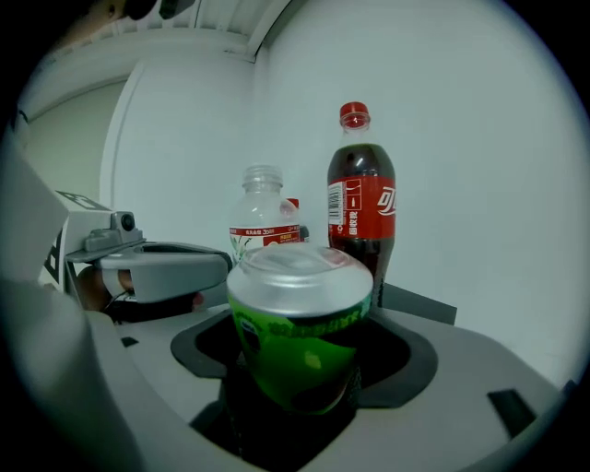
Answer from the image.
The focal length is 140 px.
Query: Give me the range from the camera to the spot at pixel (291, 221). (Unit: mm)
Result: 126 millimeters.
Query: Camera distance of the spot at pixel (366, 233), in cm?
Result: 9.8 centimeters.
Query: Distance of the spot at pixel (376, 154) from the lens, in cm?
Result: 9.2 centimeters.
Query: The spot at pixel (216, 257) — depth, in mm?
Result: 101 millimeters.
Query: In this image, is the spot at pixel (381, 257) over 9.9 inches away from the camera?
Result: No.
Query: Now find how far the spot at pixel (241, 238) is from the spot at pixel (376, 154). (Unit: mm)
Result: 131 millimeters.
